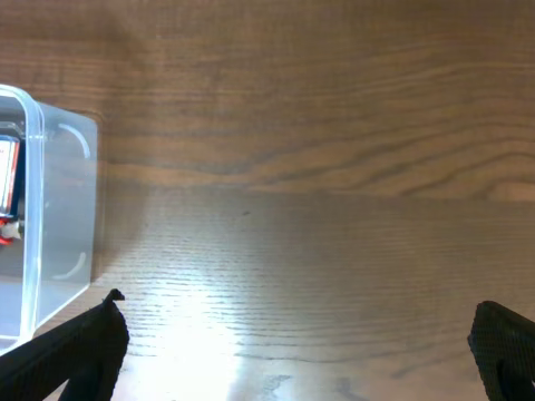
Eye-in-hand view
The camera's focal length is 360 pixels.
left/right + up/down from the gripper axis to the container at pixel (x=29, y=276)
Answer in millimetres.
It's 180 millimetres left and 77 millimetres down.
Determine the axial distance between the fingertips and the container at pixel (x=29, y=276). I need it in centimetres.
12.5 centimetres forward.
